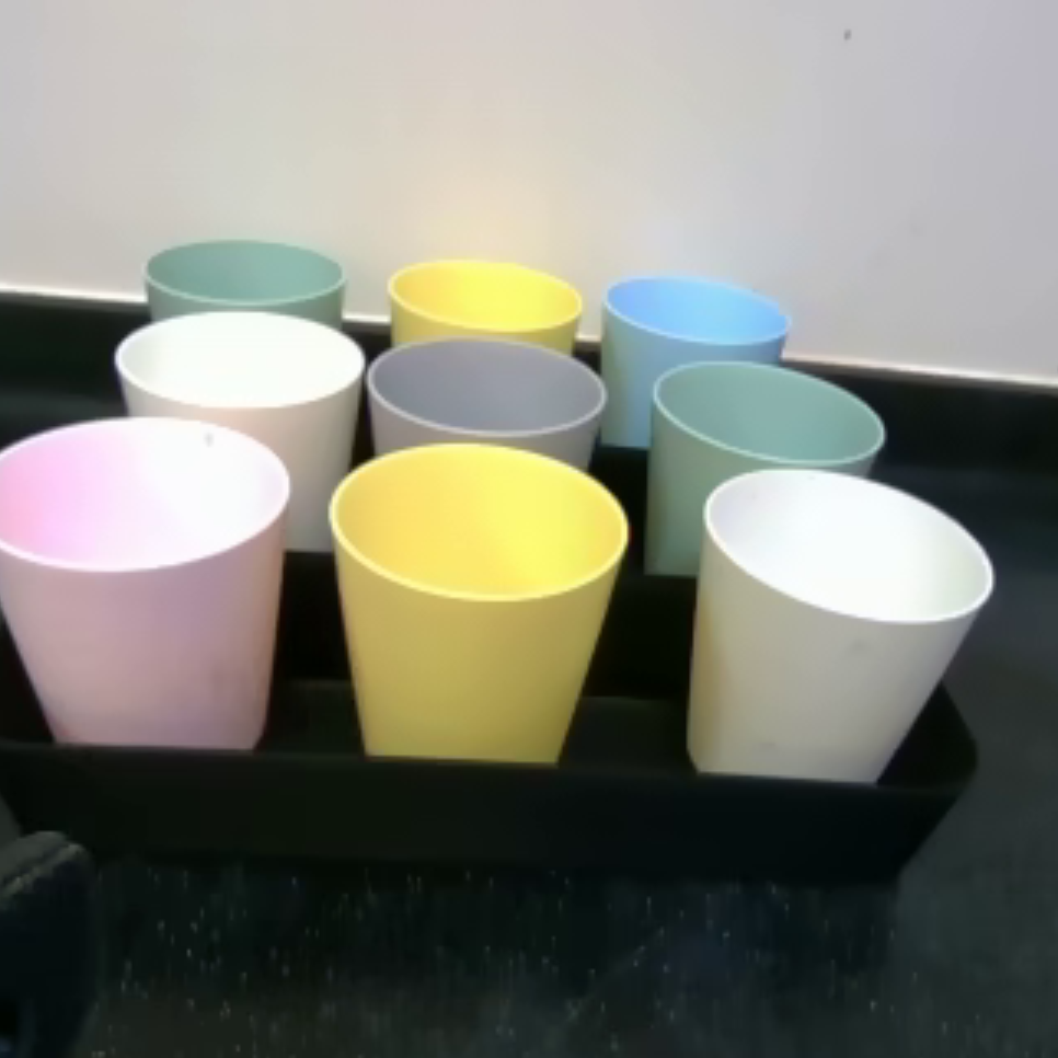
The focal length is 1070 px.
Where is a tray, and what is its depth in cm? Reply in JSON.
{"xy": [294, 800], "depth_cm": 27.1}
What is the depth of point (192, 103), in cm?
44.5
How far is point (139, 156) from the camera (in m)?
0.455
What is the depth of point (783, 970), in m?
0.279
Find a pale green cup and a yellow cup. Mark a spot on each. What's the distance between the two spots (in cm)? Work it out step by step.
Pale green cup: at (754, 415), depth: about 39.2 cm
Yellow cup: at (478, 527), depth: about 31.6 cm
Offset in the image plane: about 10.7 cm
Depth offset = 39.2 - 31.6 = 7.6 cm
Straight-line distance = sqrt(offset in the image plane^2 + depth offset^2) = sqrt(10.7^2 + 7.6^2) = 13.1 cm
